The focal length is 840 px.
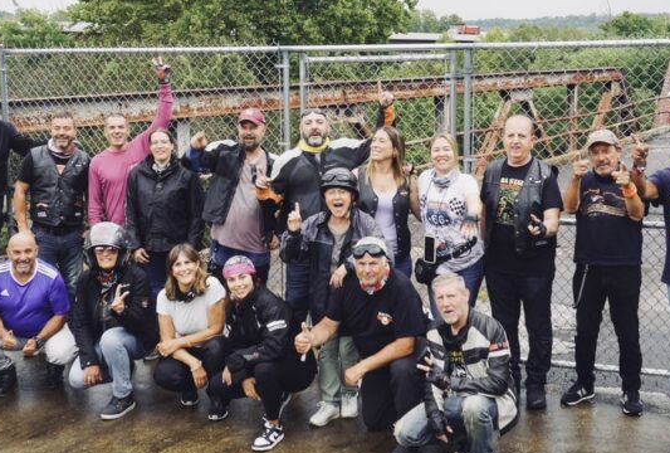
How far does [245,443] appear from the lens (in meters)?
5.32

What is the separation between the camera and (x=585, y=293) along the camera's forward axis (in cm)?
546

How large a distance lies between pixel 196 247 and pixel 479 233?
7.07ft

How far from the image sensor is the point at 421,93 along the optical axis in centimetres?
930

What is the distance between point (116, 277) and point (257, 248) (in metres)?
1.02

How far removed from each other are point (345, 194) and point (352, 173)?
313 millimetres

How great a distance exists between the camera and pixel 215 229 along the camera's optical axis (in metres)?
6.21

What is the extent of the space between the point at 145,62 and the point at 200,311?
42.4 ft

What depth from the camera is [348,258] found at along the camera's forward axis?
5192 millimetres

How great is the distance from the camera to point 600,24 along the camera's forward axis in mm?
49521

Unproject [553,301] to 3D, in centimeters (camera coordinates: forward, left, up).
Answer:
(866, -228, -78)

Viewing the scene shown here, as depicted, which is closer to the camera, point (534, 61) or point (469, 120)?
point (469, 120)

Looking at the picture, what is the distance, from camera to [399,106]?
1287cm

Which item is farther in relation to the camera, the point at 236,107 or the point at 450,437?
the point at 236,107

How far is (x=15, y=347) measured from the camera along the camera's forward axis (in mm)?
6220

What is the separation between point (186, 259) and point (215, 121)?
191 inches

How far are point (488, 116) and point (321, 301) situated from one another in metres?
10.6

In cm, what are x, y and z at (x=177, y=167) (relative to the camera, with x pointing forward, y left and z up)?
(636, 118, 44)

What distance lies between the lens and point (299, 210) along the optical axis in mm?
5856

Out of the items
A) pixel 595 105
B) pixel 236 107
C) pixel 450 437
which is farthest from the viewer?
pixel 595 105

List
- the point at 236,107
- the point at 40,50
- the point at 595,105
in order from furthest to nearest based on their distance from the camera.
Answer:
the point at 595,105
the point at 236,107
the point at 40,50

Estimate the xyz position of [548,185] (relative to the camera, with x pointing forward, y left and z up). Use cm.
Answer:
(533, -137, 26)

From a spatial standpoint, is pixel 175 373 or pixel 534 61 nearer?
pixel 175 373
